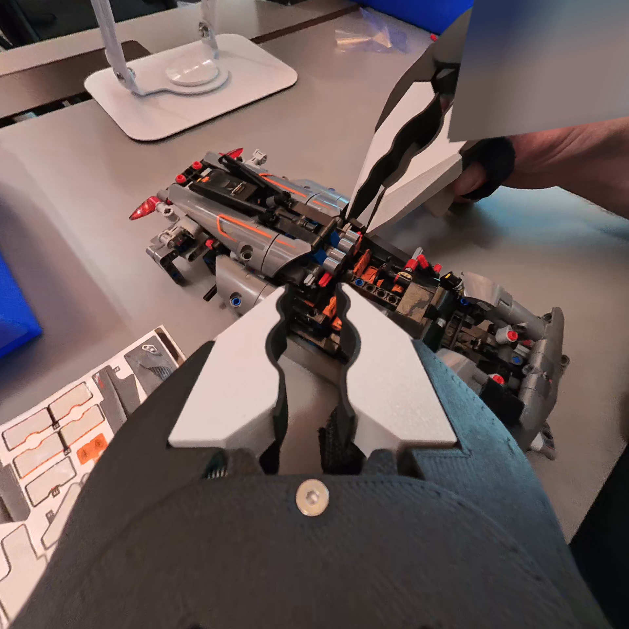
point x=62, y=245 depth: 22.1cm.
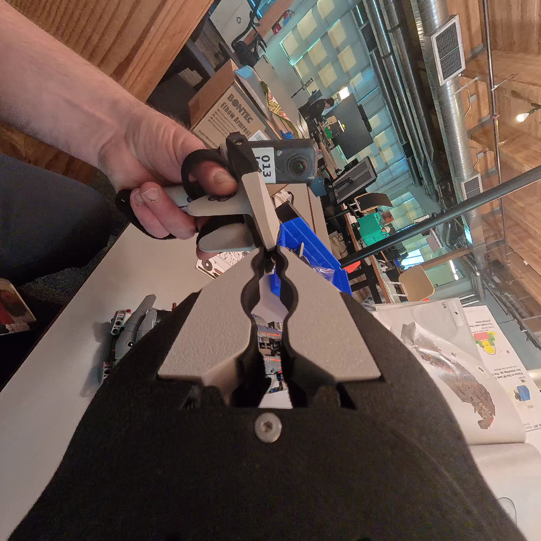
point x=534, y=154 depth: 347.6cm.
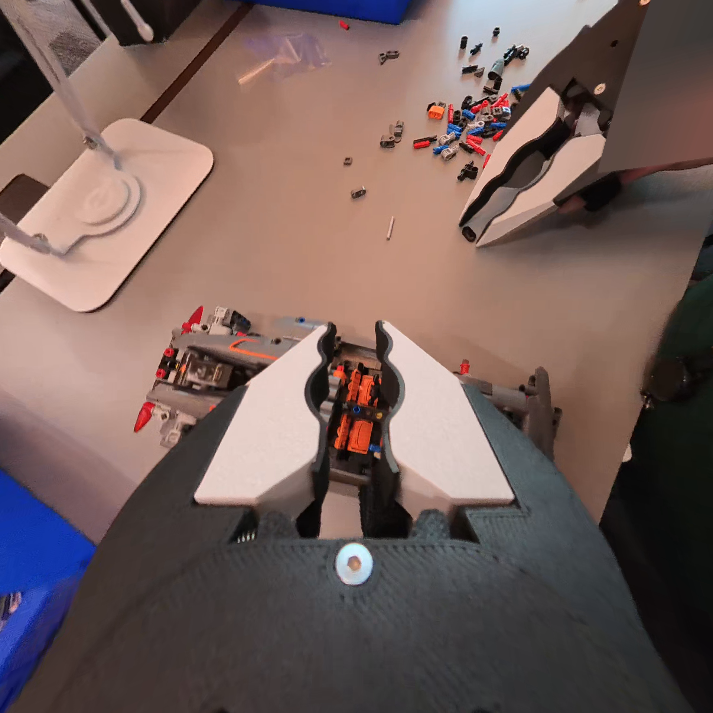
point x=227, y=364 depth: 20.4cm.
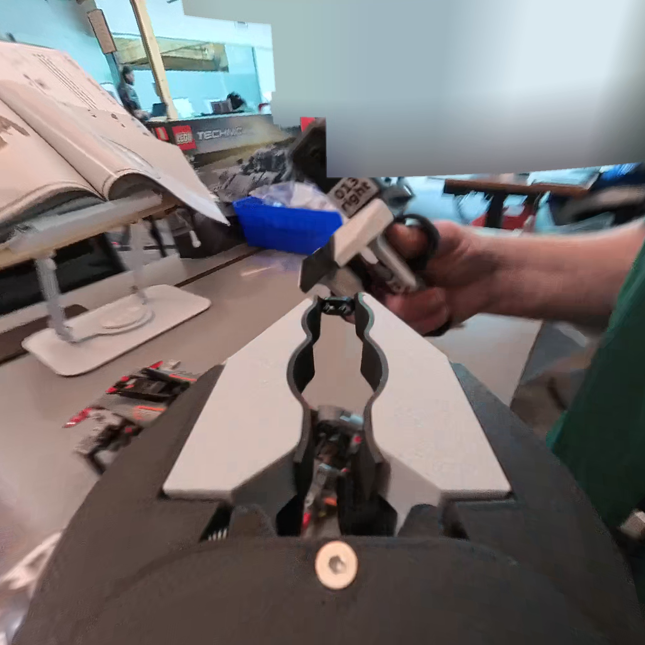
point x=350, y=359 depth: 42.0cm.
